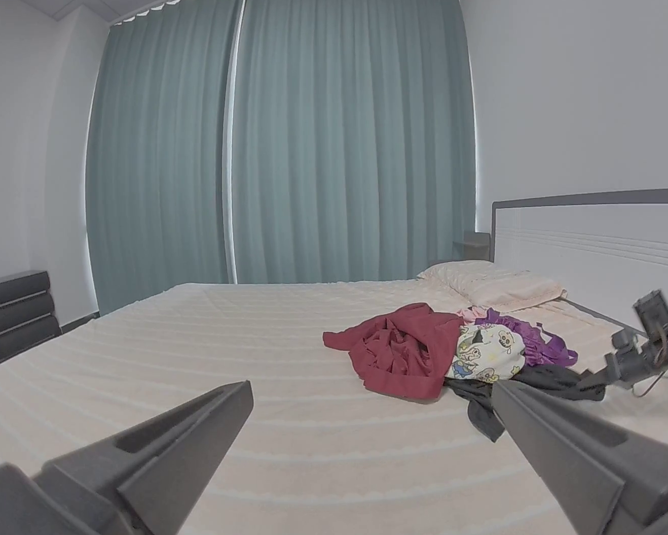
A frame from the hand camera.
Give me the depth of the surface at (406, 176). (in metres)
1.721 m

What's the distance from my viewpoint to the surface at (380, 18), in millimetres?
1490 mm

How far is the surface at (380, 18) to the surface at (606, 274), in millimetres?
2219 mm

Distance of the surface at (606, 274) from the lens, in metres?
0.601 m

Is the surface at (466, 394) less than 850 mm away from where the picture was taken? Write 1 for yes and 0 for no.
1

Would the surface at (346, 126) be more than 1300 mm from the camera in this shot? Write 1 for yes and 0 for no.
1

